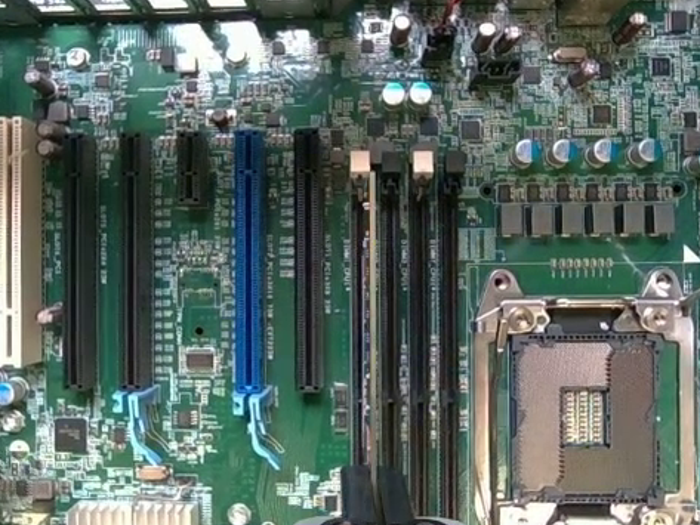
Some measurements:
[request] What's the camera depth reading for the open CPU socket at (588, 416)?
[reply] It's about 20.6 centimeters away.
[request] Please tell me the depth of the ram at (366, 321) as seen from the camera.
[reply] That's 20.6 centimeters.
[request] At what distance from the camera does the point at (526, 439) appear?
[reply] Close to 20.5 centimeters.
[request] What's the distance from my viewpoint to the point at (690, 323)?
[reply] Its depth is about 20.6 centimeters.
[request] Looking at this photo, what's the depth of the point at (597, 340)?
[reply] 20.5 centimeters from the camera.
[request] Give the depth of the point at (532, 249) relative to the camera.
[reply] The camera is 20.8 centimeters from the point at (532, 249).
